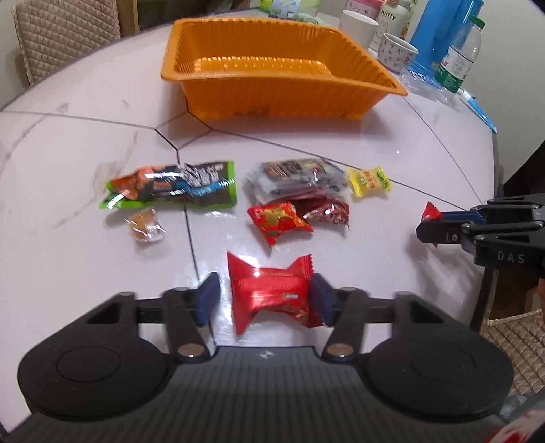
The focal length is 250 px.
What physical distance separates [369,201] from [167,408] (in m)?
0.24

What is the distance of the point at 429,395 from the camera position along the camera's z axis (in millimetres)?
37

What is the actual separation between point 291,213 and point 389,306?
0.12m

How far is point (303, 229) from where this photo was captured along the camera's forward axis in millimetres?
195

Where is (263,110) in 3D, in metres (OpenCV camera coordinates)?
(-0.003, -0.117, 0.269)

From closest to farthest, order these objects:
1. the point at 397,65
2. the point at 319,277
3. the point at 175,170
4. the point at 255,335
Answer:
1. the point at 319,277
2. the point at 255,335
3. the point at 175,170
4. the point at 397,65

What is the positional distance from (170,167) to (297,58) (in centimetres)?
31.9

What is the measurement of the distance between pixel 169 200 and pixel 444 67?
569 mm

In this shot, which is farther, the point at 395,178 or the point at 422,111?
the point at 422,111

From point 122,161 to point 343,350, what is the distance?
0.24m

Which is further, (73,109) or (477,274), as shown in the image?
(73,109)

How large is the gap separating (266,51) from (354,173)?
26.7 cm

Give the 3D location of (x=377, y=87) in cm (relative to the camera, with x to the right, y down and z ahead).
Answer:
(12.2, -14.2, 23.6)

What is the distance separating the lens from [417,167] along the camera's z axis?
281 mm

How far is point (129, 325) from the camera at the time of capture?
0.07 meters

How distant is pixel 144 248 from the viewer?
18.1 cm

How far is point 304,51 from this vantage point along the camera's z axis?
14.29 inches

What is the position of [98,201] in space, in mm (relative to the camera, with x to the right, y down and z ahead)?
(-151, -13, 193)

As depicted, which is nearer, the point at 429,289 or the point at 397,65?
the point at 429,289

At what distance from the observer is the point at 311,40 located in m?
0.35

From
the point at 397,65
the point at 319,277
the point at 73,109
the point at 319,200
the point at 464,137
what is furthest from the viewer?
the point at 397,65

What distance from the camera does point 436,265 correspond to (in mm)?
212

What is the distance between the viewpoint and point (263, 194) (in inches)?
7.53
